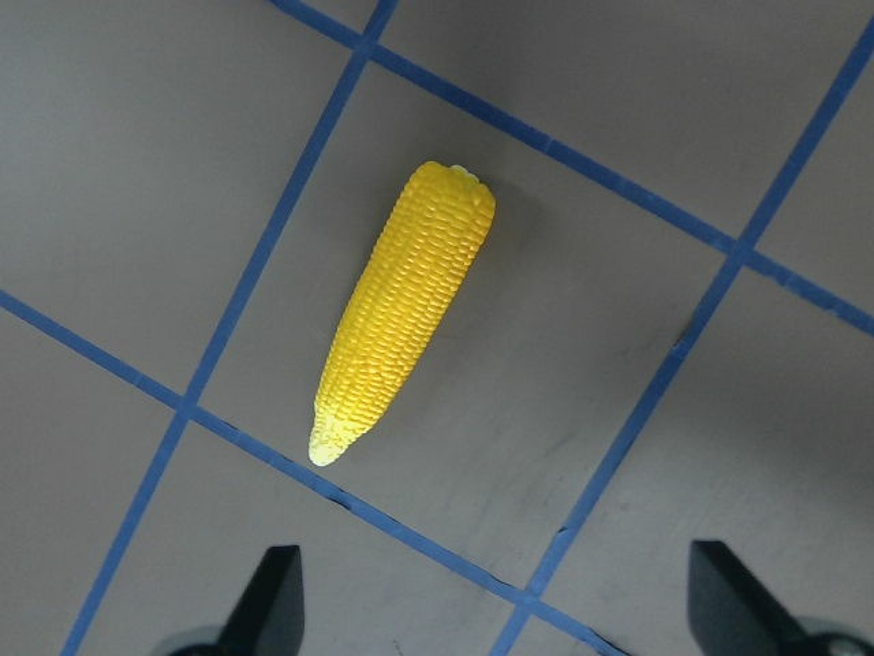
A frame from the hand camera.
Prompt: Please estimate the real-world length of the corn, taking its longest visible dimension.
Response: 181 mm

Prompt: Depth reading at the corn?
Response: 317 mm

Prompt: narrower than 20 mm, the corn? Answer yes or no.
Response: No

